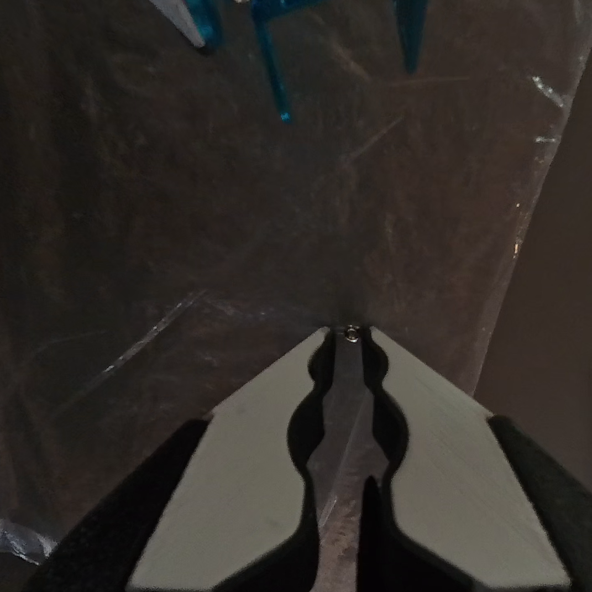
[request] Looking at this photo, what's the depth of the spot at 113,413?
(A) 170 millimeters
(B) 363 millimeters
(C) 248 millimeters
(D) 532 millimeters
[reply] A
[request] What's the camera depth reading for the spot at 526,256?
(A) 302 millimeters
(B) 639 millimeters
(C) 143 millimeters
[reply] C
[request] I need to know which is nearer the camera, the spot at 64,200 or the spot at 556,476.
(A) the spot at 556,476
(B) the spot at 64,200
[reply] A
